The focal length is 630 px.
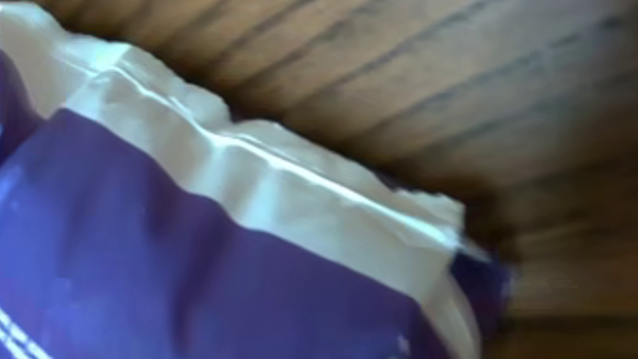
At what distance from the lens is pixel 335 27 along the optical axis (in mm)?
100

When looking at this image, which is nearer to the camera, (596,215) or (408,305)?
(408,305)

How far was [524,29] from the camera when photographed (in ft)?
0.291

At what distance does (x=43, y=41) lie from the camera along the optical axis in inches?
3.41

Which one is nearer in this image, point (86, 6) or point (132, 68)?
point (132, 68)

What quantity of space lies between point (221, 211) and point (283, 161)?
16 mm

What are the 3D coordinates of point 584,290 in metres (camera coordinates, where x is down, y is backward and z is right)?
(0.016, -0.094, 0.036)

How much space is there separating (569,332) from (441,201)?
26mm

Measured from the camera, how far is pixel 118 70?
9.0cm

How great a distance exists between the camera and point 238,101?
4.38 inches

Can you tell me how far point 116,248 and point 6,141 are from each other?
0.022 meters

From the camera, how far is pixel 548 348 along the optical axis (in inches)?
3.86

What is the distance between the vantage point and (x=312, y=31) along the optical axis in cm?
10.2

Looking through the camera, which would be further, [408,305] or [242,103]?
[242,103]

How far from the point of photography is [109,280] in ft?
0.202

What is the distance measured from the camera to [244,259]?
0.066 m

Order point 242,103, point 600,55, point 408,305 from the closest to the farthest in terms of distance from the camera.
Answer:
point 408,305 < point 600,55 < point 242,103

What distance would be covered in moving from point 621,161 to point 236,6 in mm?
62

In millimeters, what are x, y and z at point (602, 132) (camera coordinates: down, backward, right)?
(-6, -88, 36)

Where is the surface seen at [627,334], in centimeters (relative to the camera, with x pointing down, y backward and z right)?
(2.1, -9.3, 4.1)

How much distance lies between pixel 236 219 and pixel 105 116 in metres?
0.022

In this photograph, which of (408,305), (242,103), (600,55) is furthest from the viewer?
(242,103)
